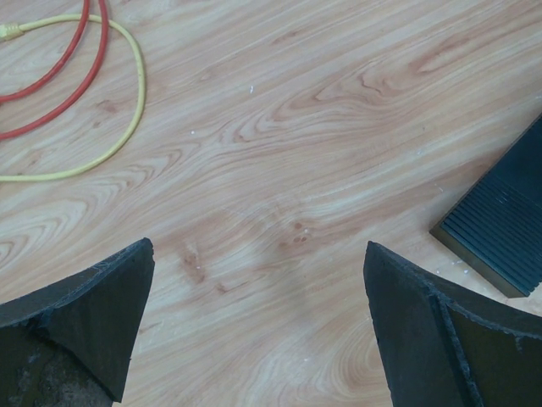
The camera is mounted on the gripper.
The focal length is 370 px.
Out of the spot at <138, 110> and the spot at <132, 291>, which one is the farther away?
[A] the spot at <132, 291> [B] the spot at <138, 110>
[B] the spot at <138, 110>

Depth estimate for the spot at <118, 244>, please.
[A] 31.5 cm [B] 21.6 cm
[A] 31.5 cm

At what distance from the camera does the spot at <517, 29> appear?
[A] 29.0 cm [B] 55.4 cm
[A] 29.0 cm

